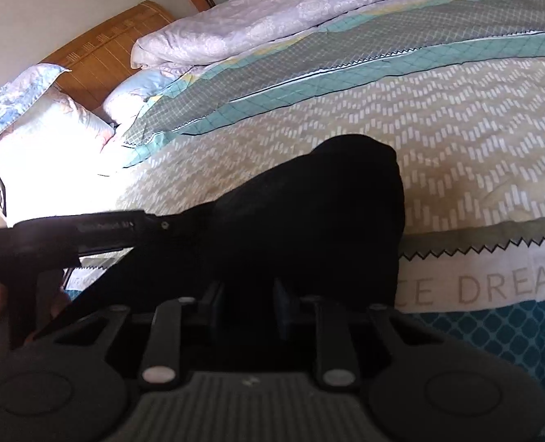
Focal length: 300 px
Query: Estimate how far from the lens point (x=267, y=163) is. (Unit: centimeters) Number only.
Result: 33.0
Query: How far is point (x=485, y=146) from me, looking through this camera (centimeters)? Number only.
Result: 19.8
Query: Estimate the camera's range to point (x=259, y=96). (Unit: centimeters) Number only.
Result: 49.4
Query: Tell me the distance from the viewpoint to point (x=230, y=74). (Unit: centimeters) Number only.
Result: 66.5
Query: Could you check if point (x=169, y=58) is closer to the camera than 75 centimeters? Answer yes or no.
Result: No
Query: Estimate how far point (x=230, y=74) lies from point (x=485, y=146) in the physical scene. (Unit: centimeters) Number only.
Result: 61.3
